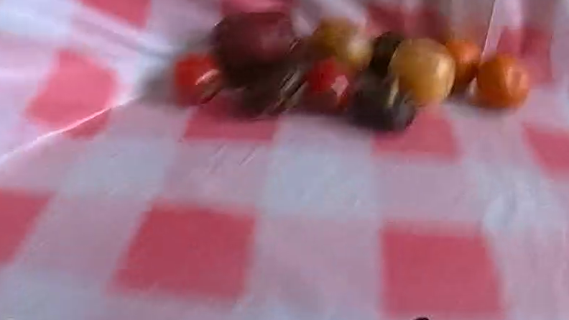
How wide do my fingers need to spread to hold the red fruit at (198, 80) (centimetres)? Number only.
3
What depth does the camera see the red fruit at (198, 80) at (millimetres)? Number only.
275
